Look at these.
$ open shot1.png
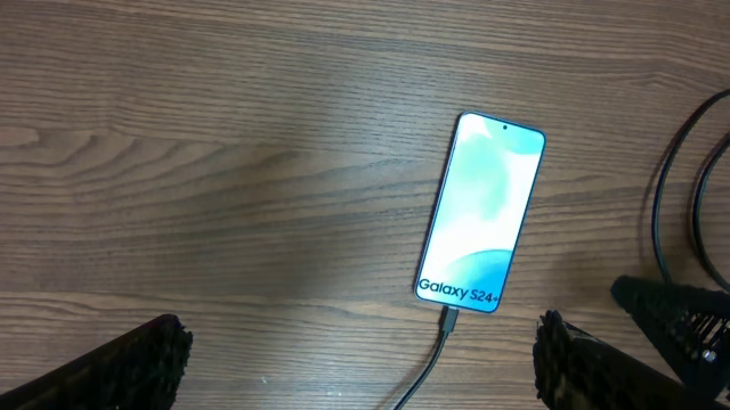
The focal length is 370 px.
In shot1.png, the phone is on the right.
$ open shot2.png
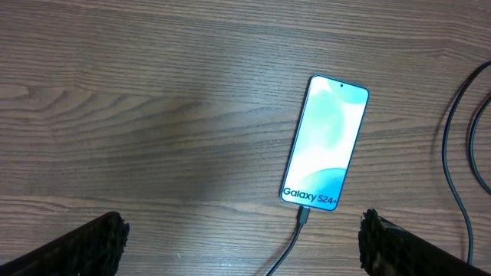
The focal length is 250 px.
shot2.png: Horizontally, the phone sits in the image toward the right.
